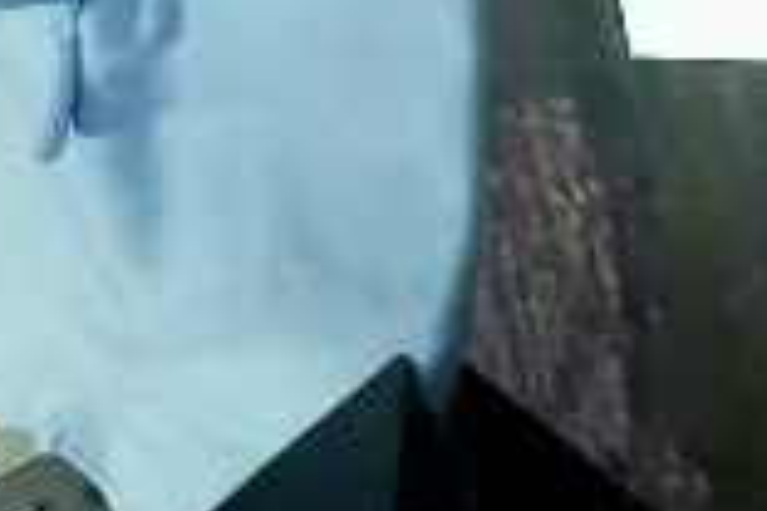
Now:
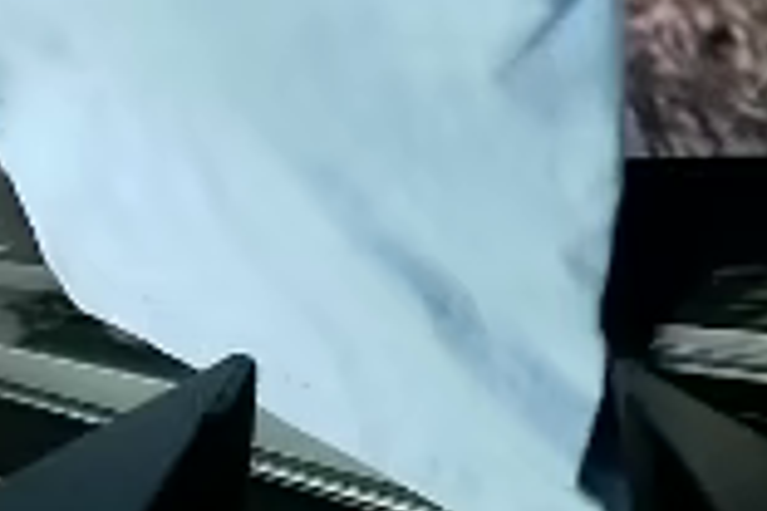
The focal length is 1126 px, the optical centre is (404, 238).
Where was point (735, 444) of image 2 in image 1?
on the gripper
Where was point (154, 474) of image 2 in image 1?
on the gripper
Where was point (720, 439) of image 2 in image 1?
on the gripper
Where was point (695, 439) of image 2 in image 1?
on the gripper
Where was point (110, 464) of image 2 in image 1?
on the gripper
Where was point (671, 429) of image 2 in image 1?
on the gripper
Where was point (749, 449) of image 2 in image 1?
on the gripper
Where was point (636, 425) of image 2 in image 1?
on the gripper
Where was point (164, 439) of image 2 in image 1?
on the gripper
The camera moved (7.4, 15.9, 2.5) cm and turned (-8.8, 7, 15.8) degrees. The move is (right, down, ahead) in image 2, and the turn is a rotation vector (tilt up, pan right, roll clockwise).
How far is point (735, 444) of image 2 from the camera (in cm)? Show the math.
Match in image 1: it moves with the camera, so can't triangulate
Depth by eye ≈ 13.4 cm
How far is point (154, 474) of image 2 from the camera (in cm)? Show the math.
Match in image 1: it moves with the camera, so can't triangulate
Depth by eye ≈ 12.3 cm
